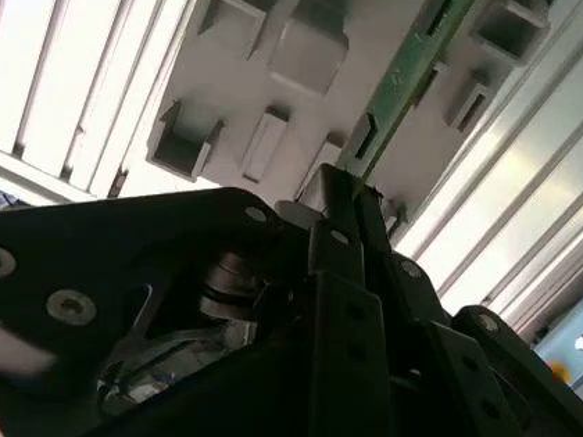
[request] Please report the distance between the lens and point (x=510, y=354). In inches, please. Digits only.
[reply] 4.4
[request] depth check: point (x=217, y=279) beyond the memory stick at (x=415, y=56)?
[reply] No.
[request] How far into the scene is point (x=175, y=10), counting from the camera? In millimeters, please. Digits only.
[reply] 374
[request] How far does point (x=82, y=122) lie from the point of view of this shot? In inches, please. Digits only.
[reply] 16.7
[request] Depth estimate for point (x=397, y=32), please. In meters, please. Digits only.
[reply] 0.360
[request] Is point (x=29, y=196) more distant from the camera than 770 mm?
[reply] No.
